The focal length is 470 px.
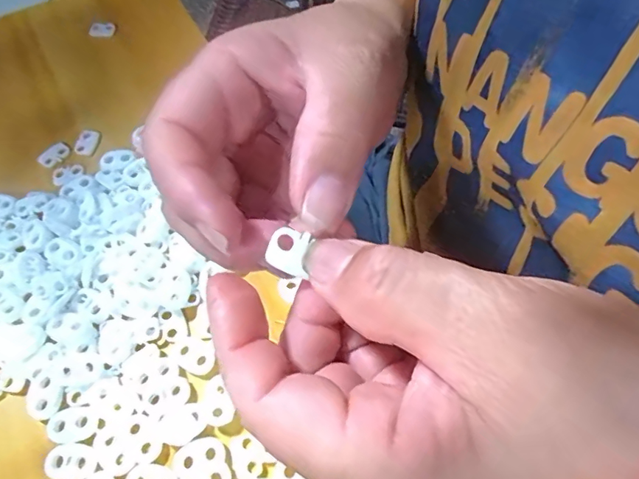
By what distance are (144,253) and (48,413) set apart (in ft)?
0.288

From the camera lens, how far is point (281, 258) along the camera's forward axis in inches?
5.32

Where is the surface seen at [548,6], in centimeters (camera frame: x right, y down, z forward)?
(7.8, -8.0, 16.3)

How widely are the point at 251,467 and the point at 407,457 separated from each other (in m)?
0.134

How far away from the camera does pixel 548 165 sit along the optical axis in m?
0.168

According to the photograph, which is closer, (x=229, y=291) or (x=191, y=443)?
(x=229, y=291)

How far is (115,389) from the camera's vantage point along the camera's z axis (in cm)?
22.3

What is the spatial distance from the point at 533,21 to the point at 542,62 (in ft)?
0.048

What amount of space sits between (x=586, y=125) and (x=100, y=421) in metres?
0.232

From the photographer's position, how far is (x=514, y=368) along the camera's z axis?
0.313ft

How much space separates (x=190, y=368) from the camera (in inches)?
9.00

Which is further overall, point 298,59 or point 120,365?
point 120,365

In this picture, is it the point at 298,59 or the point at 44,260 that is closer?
the point at 298,59

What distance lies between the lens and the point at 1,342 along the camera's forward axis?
0.764 ft

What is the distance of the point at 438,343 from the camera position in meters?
0.103

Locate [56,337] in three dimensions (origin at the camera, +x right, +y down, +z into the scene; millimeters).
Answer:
(-131, 49, 231)

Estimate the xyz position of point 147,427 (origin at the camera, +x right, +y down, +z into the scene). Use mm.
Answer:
(-79, 86, 215)

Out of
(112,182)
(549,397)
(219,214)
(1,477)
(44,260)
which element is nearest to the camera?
(549,397)

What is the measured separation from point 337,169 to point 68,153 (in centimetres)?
22.6

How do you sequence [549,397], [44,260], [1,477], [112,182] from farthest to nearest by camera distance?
[112,182] → [44,260] → [1,477] → [549,397]

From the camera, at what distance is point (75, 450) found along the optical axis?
212 mm

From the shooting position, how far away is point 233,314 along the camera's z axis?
0.413 feet

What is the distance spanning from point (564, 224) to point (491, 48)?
7.2cm
